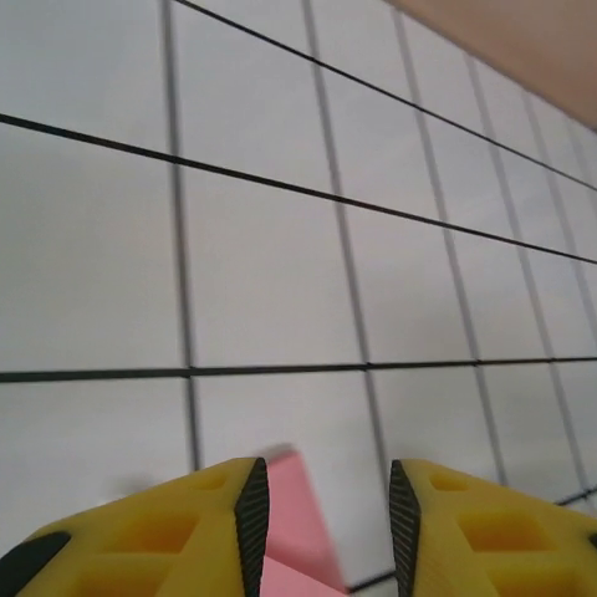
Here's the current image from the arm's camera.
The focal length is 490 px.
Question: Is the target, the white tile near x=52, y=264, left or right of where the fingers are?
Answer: Left.

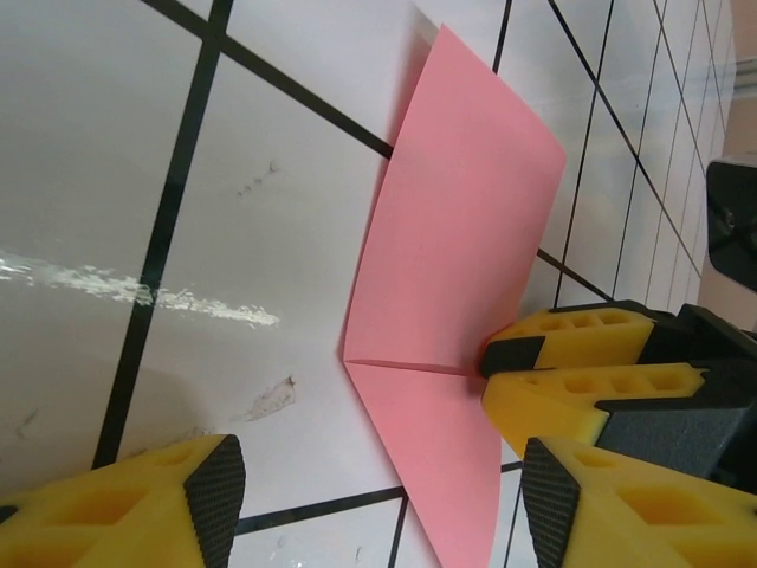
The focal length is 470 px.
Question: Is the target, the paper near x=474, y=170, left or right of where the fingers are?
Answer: Right.

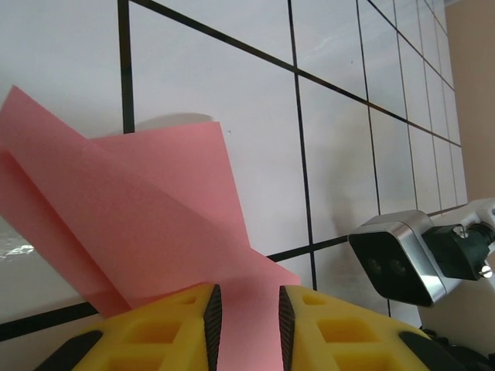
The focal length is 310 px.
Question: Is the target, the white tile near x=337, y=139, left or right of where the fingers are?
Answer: Right.

